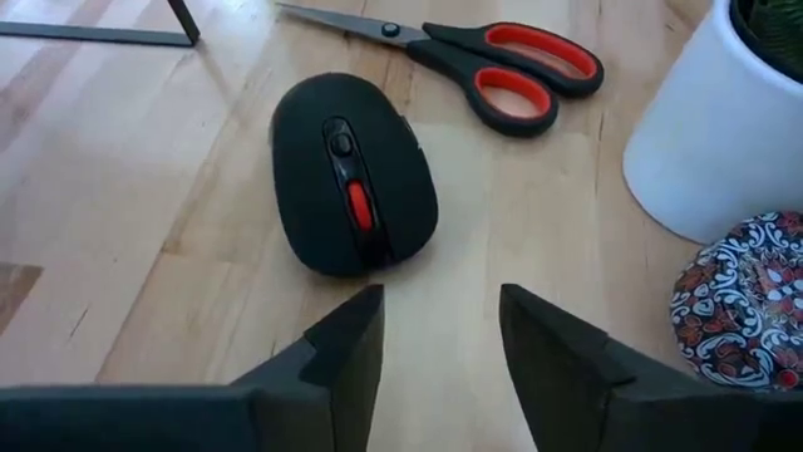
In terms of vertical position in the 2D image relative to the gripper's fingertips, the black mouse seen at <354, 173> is further up.
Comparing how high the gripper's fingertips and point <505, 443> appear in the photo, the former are higher.
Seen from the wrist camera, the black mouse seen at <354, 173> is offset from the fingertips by 3 centimeters left.
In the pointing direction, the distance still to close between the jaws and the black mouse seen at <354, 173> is 5 centimeters.
